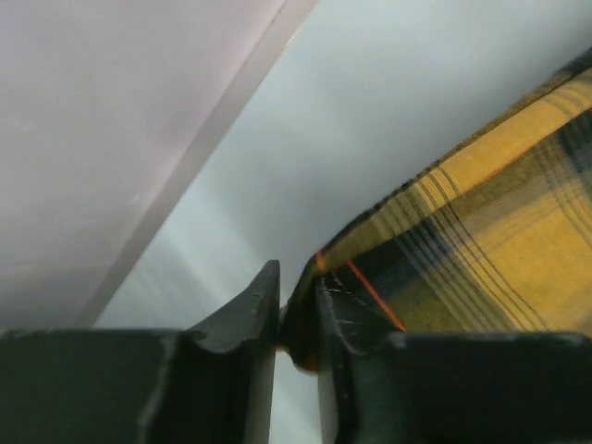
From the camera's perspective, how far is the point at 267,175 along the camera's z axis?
0.781 feet

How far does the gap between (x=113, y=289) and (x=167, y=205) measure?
0.339ft

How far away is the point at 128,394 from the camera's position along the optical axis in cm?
3.0

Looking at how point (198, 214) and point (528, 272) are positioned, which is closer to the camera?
point (528, 272)

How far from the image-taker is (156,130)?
24.2cm

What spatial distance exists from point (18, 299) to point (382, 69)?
31.0cm

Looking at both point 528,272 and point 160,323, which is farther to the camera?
point 160,323

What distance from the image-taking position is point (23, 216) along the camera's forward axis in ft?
0.717

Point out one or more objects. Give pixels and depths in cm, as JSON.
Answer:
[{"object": "yellow cloth", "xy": [481, 230], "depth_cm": 15.8}]

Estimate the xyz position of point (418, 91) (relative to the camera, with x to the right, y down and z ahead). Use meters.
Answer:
(0.062, -0.071, 0.192)

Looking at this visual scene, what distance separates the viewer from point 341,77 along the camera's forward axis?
0.213 m

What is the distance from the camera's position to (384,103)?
0.201 m

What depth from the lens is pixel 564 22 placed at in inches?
6.31

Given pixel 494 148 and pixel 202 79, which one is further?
pixel 202 79

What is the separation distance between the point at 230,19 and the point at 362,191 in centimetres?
13.2

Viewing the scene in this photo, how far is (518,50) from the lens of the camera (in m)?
0.169

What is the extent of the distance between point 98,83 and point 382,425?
21.5 cm

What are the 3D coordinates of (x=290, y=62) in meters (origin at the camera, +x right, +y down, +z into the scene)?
(-0.007, -0.103, 0.228)
